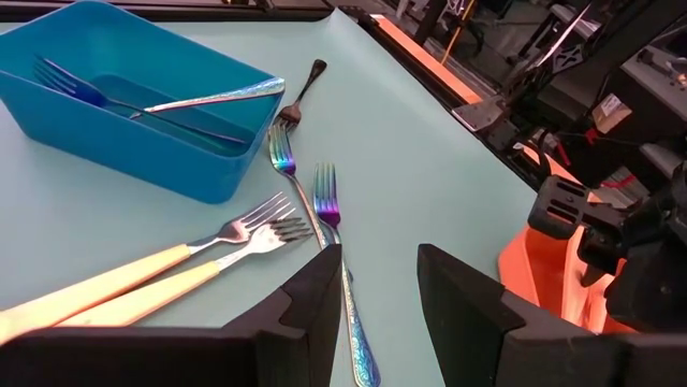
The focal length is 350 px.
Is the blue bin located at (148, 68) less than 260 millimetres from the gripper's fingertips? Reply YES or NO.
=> NO
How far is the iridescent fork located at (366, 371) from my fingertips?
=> 181 millimetres
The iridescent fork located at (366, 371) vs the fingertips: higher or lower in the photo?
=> lower
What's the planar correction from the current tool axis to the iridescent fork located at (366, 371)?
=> right by 4 millimetres, down by 152 millimetres
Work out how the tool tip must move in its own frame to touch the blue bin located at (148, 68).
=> left by 203 millimetres, up by 59 millimetres, forward by 260 millimetres
